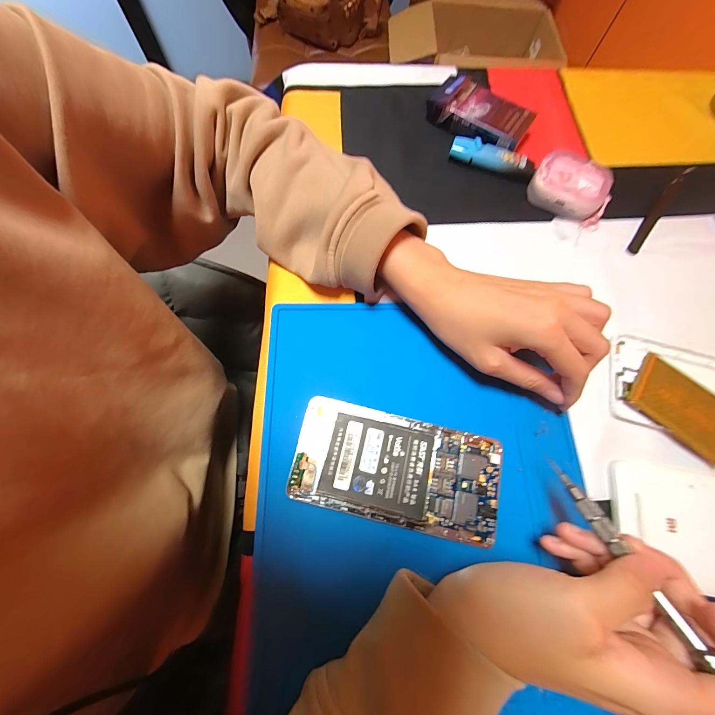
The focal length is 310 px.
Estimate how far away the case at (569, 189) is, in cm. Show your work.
Edge pixels: (535, 169), (607, 204)
Physical size across the line of sight ≈ 7.6 cm
Size in pixels = √((607 − 535)² + (204 − 169)²) = 80 px
Depth = focal length × physical size ÷ size in pixels = 310 × 7.6 ÷ 80 = 29.4 cm
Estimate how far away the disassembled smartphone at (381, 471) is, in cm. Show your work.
Edge pixels: (297, 445), (499, 496)
Physical size across the line of sight ≈ 14.6 cm
Size in pixels = √((499 − 297)² + (496 − 445)²) = 208 px
Depth = focal length × physical size ÷ size in pixels = 310 × 14.6 ÷ 208 = 21.8 cm
